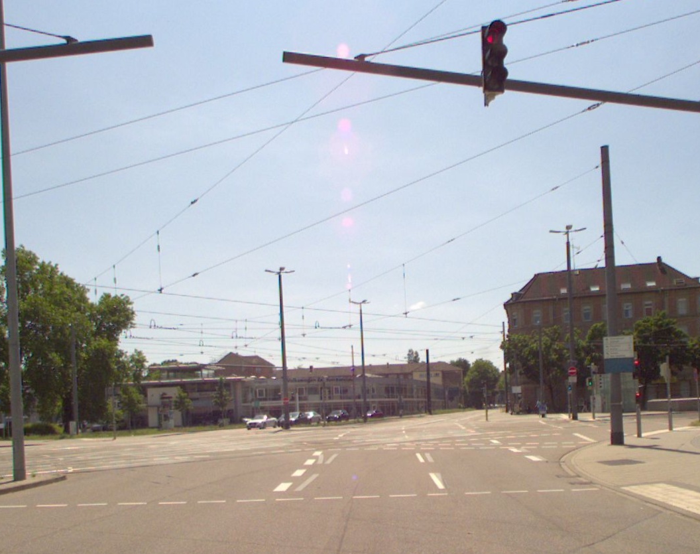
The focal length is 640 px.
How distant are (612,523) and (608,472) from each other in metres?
6.66

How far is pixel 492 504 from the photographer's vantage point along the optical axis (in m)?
9.96

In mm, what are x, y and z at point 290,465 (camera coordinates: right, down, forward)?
(-1738, 5334, 17882)

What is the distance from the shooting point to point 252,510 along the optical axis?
9.75 meters

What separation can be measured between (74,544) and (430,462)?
1217cm

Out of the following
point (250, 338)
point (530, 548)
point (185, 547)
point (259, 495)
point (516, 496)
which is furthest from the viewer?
point (250, 338)

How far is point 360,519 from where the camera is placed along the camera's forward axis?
8.70m

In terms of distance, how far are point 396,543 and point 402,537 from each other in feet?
1.43

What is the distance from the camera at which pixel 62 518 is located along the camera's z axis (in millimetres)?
9305

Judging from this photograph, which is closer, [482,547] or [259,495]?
[482,547]

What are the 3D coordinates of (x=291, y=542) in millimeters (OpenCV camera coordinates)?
(-688, 3060, 7126)

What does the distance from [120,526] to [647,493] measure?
866 cm

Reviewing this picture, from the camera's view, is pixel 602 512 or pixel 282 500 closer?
pixel 602 512

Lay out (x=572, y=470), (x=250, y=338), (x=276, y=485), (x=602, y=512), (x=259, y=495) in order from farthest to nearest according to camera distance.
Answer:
1. (x=250, y=338)
2. (x=572, y=470)
3. (x=276, y=485)
4. (x=259, y=495)
5. (x=602, y=512)

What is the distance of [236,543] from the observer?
719 cm

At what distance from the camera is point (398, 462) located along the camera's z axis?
1803cm

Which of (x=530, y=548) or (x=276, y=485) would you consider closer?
(x=530, y=548)

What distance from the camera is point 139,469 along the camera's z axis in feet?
57.9

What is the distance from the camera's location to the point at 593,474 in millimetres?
14046

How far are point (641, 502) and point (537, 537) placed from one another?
369 centimetres

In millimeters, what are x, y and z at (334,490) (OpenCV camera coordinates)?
(-313, 4133, 12162)

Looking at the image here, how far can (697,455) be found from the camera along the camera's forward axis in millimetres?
15944

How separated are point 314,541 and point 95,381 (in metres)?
71.2
